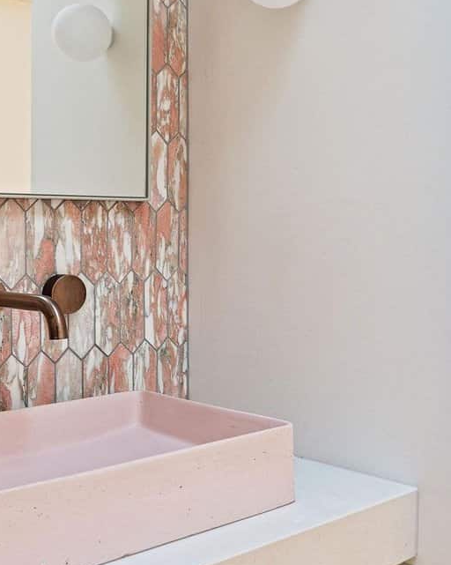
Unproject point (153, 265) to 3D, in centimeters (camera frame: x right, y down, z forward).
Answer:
(-14, -3, 161)

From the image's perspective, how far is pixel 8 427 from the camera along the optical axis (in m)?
1.30

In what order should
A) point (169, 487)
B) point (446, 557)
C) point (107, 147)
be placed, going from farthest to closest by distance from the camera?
point (107, 147), point (446, 557), point (169, 487)

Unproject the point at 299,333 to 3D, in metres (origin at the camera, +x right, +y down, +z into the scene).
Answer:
(0.13, 0.09, 1.45)

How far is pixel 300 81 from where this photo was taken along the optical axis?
1434mm

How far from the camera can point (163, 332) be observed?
1633 millimetres

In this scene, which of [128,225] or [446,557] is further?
[128,225]

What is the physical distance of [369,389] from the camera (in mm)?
1322

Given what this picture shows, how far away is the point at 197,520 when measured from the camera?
1056 millimetres

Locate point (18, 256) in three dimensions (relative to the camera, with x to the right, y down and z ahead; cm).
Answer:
(-36, -4, 139)

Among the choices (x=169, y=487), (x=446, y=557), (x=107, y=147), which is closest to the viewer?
(x=169, y=487)

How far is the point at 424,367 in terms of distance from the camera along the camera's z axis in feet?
4.08

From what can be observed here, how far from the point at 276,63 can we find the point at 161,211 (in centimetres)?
37

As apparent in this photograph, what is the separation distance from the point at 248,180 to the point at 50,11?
46cm

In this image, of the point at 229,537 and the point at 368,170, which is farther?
the point at 368,170

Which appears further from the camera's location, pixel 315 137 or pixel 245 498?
pixel 315 137

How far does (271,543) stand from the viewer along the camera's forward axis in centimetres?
103

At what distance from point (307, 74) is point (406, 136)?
0.81 ft

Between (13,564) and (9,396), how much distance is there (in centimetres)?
54

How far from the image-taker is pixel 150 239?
1.60m

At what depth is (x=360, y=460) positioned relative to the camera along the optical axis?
134 centimetres

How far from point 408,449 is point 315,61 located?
2.24 ft

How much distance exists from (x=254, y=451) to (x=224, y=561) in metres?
0.19
